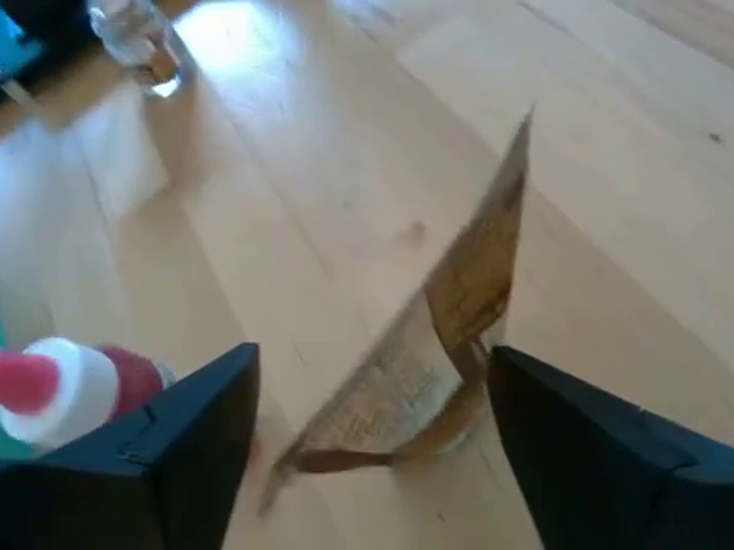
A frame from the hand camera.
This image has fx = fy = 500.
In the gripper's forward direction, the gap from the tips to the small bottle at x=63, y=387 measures 1 cm.
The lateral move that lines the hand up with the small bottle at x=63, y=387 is 8 cm to the left.
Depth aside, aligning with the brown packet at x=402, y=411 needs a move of 1 cm to the right and 2 cm down.
